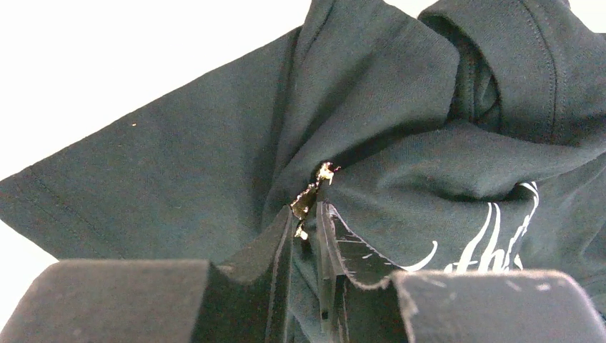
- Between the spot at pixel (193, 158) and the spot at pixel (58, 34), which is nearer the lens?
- the spot at pixel (58, 34)
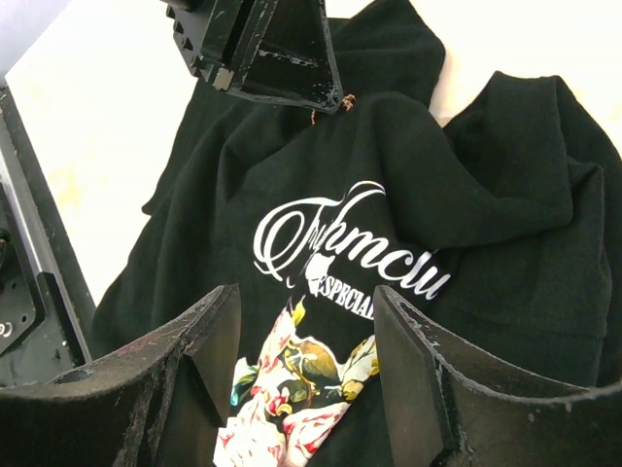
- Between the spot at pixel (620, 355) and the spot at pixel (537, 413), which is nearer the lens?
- the spot at pixel (537, 413)
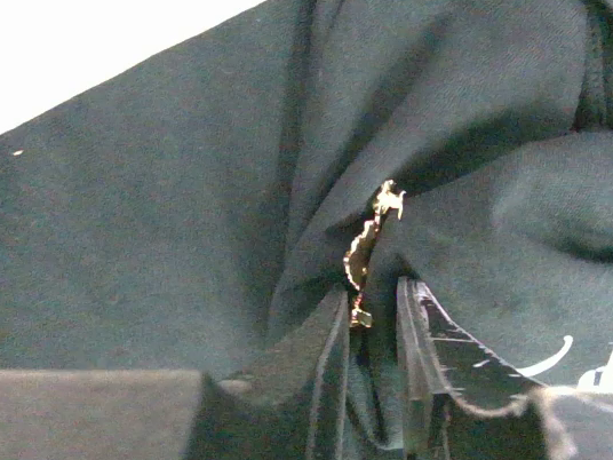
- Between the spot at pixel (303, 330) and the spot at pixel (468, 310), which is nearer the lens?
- the spot at pixel (303, 330)
